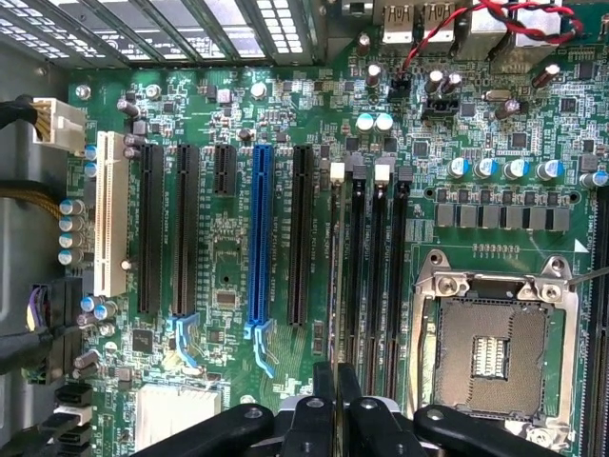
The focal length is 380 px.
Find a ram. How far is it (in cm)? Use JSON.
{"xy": [335, 285], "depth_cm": 19.0}
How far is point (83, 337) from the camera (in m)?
0.212
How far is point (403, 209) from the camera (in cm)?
18.4
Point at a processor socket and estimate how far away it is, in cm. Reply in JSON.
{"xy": [491, 347], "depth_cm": 18.3}
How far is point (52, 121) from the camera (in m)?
0.184
